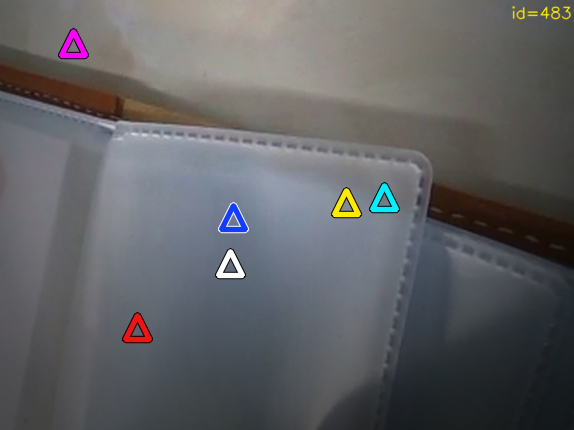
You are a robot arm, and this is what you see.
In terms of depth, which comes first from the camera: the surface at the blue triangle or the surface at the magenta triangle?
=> surface at the blue triangle
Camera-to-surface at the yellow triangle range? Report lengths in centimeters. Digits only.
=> 8.9
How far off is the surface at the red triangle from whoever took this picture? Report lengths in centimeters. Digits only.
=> 10.7
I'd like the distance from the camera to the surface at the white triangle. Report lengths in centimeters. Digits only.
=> 9.8
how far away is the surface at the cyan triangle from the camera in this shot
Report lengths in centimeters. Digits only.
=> 8.7
